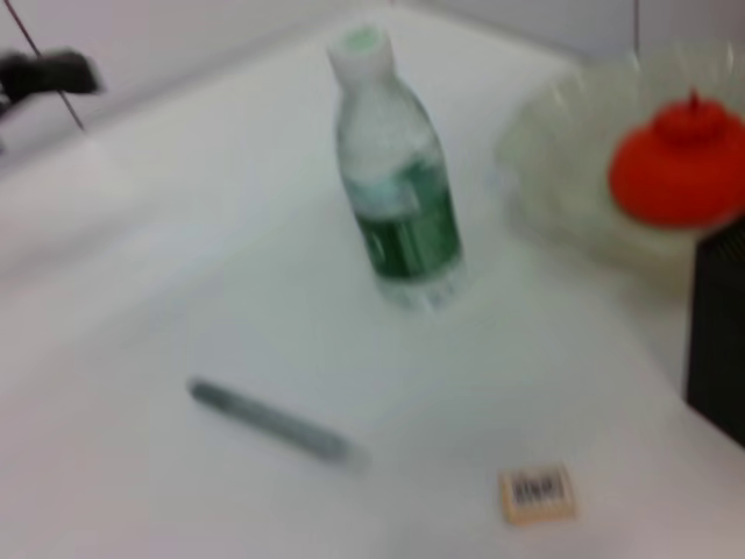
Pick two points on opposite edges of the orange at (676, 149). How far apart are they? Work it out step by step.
Real size ≈ 7.5 cm
Endpoints: (676, 101), (676, 227)
Apparent size = 227 - 101 = 126 px
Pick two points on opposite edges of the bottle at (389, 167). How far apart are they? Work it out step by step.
Real size ≈ 5.8 cm
Endpoints: (341, 180), (442, 154)
Apparent size = sqrt((442 - 341)^2 + (180 - 154)^2) = 104 px
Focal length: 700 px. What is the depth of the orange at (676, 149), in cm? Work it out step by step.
Distance = focal length * real size / apparent size = 700 * 7.5 / 126 = 41.7 cm
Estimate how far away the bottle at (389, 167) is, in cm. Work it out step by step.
Distance = focal length * real size / apparent size = 700 * 5.8 / 104 = 39.0 cm
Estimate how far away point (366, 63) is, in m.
0.345
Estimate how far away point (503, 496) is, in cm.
33.1
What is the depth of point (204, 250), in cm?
55.4
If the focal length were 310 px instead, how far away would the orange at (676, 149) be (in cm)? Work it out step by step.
Distance = focal length * real size / apparent size = 310 * 7.5 / 126 = 18.5 cm
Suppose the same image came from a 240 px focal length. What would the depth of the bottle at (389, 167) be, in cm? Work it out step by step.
Distance = focal length * real size / apparent size = 240 * 5.8 / 104 = 13.4 cm
